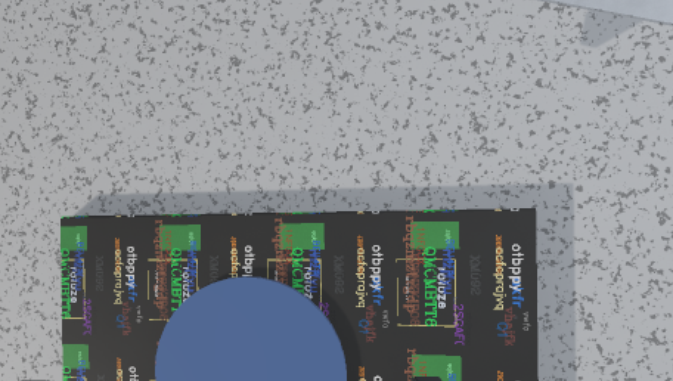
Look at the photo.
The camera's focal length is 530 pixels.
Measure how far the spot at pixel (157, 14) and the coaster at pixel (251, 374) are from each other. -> 0.178 m
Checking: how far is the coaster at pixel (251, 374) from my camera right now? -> 0.231 m
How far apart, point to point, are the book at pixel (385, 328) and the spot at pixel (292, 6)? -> 0.153 m
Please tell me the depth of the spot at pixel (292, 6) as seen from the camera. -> 0.254 m
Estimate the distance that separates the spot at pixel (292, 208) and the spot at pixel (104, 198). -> 0.095 m
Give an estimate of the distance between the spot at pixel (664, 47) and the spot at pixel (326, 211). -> 0.155 m
